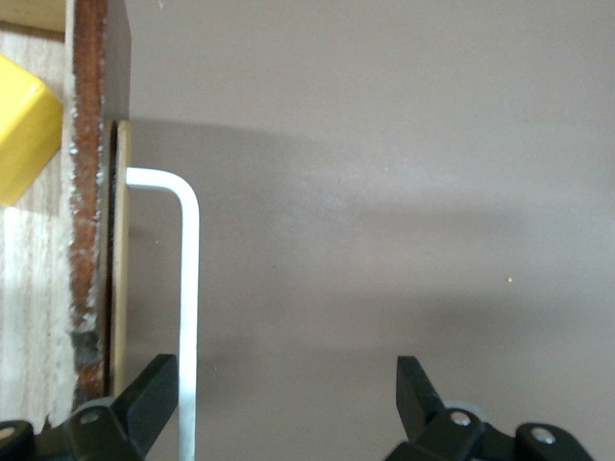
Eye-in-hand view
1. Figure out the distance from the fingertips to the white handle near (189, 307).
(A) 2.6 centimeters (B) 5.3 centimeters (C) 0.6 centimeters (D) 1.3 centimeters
B
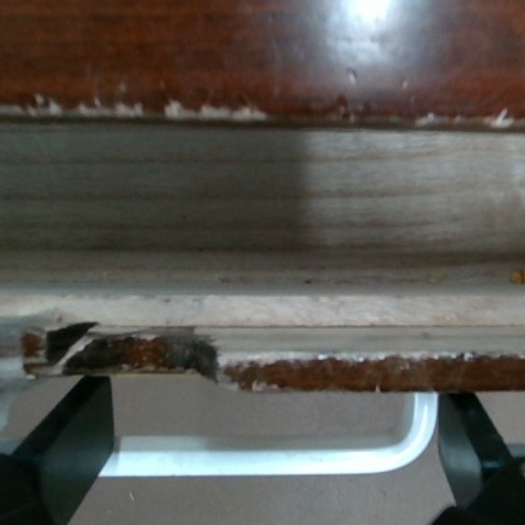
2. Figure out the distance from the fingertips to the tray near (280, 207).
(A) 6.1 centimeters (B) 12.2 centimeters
A
